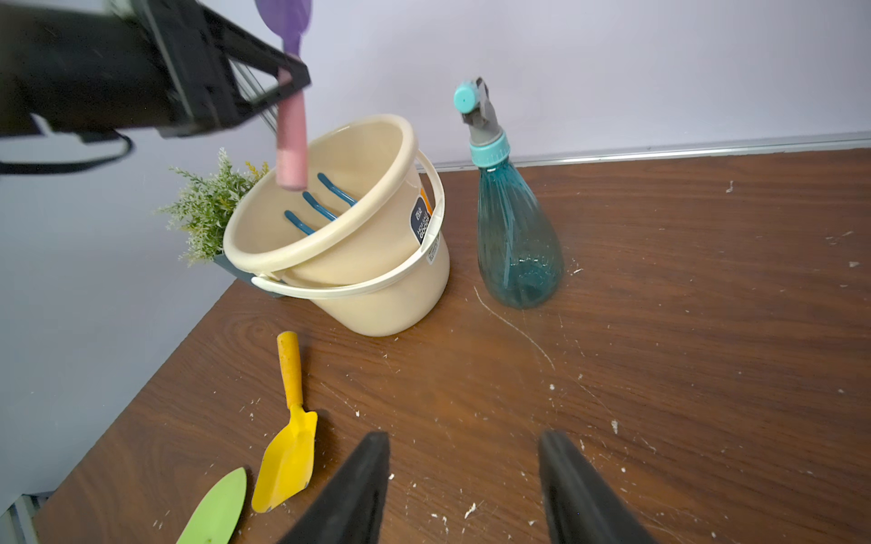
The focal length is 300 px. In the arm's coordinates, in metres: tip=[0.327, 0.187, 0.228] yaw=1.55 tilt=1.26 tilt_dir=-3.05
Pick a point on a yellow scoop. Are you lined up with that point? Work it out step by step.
Yellow scoop: pixel (288, 456)
Where the gripper would land if lowered straight down: (538, 535)
Offset right in the picture ≈ -0.262 m
Offset up in the picture ≈ 0.070 m
Picture right, in the arm's axes = (cos(yaw), sin(yaw)) = (cos(1.55), sin(1.55)) = (0.021, 1.000)
Picture up, in the arm's axes = (-sin(yaw), cos(yaw)) = (-1.000, 0.021)
Move = offset right × picture right + offset up × picture up = -0.262 × (0.021, 1.000) + 0.070 × (-1.000, 0.021) = (-0.076, -0.261) m
Target = tip + move = (0.327, 0.187) + (-0.076, -0.261) = (0.251, -0.074) m
Distance to move = √((-0.076)² + (-0.261)²) = 0.272 m
Lined up (within 0.02 m)? 0.272 ≥ 0.02, so no
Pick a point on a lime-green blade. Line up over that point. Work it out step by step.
Lime-green blade: pixel (210, 526)
Where the gripper would land if lowered straight down: (538, 535)
Offset right in the picture ≈ -0.344 m
Offset up in the picture ≈ 0.015 m
Picture right, in the arm's axes = (cos(yaw), sin(yaw)) = (cos(1.55), sin(1.55)) = (0.021, 1.000)
Picture up, in the arm's axes = (-sin(yaw), cos(yaw)) = (-1.000, 0.021)
Move = offset right × picture right + offset up × picture up = -0.344 × (0.021, 1.000) + 0.015 × (-1.000, 0.021) = (-0.022, -0.344) m
Target = tip + move = (0.327, 0.187) + (-0.022, -0.344) = (0.305, -0.157) m
Distance to move = √((-0.022)² + (-0.344)²) = 0.345 m
Lined up already (within 0.02 m)? 0.345 ≥ 0.02, so no
